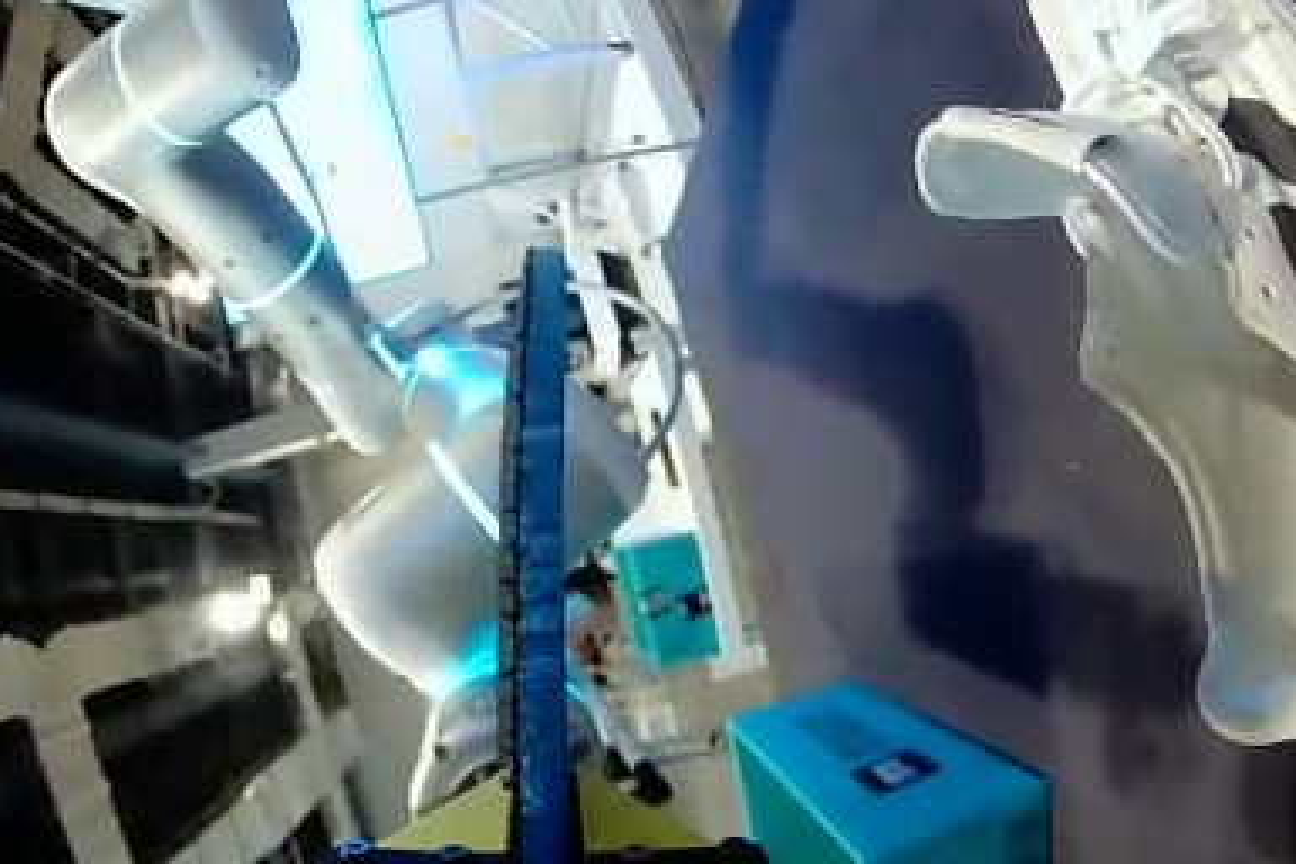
longest extent of the teal box near (663, 572) (centimeters)	29
object width the teal box near (663, 572) (centimeters)	18
camera range to the teal box near (663, 572) (centimeters)	160
